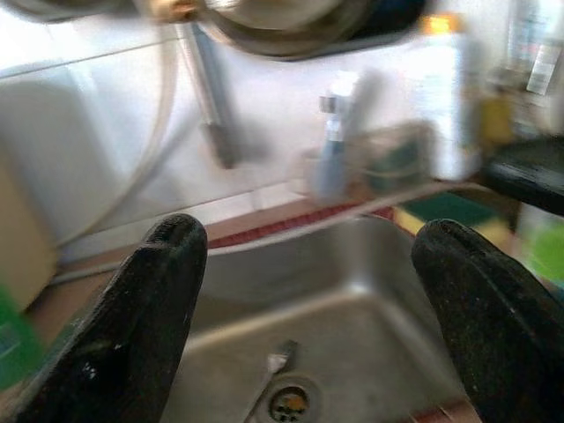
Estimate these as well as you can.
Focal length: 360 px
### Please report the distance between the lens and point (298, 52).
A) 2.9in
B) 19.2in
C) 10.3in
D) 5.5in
B) 19.2in

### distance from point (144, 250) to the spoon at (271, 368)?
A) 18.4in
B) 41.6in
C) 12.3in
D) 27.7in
A) 18.4in

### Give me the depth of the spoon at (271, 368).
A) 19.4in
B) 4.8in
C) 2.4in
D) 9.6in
A) 19.4in

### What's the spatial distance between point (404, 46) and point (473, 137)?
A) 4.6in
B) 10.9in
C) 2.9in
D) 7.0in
D) 7.0in

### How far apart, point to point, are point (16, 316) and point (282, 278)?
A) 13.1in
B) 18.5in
A) 13.1in

